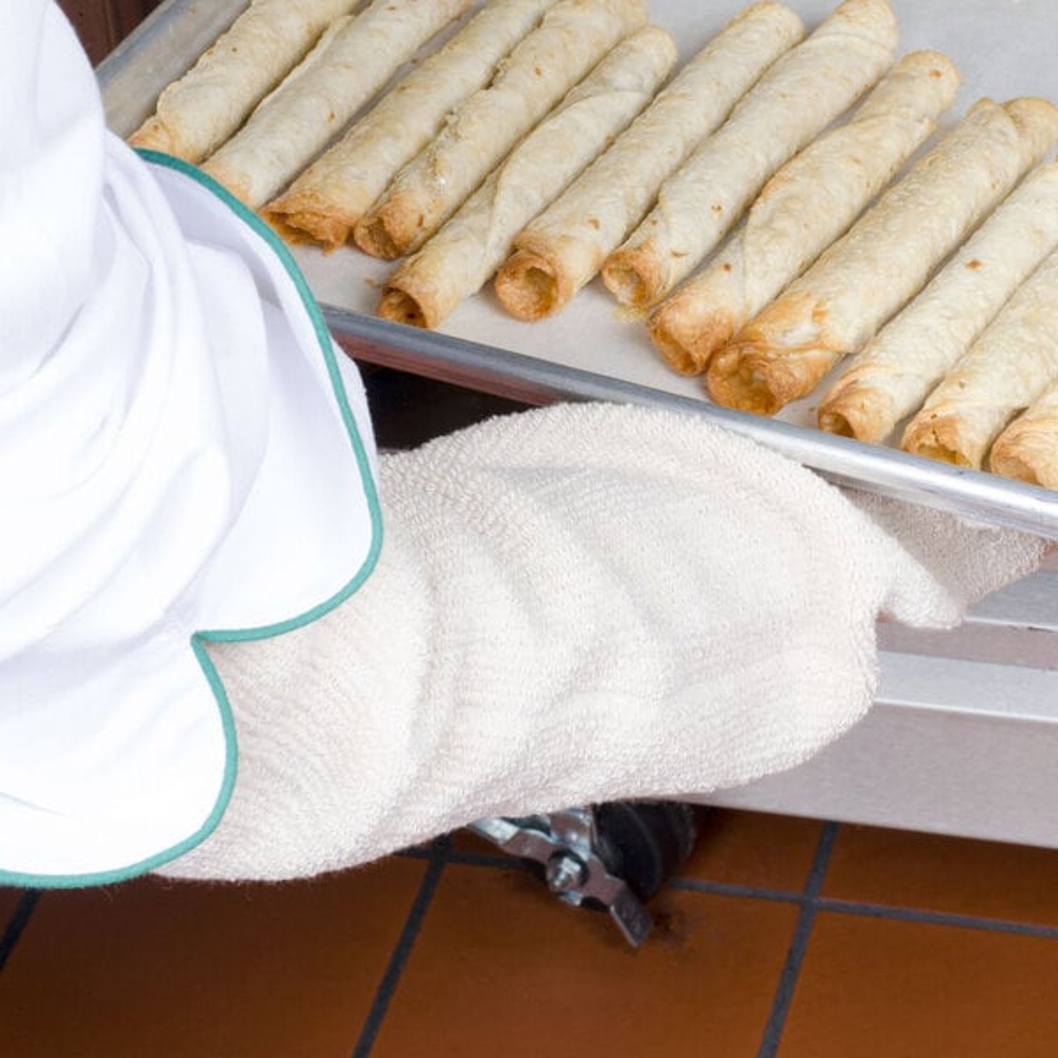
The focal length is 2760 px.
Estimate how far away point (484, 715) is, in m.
0.91
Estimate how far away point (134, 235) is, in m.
0.82
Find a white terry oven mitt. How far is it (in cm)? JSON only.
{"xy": [575, 637], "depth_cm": 92.9}
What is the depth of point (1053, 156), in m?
1.19
